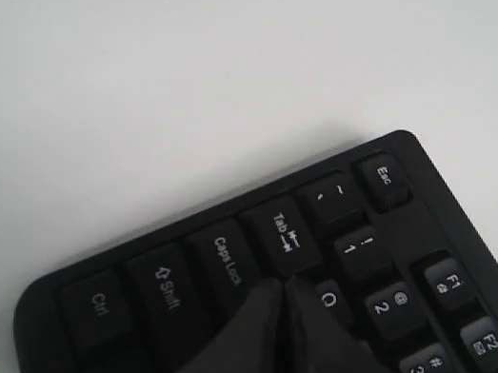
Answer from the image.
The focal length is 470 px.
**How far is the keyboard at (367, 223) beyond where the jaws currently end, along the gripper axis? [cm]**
3.5 cm

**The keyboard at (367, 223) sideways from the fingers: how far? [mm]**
right: 27 mm

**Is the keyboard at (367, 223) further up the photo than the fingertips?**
yes

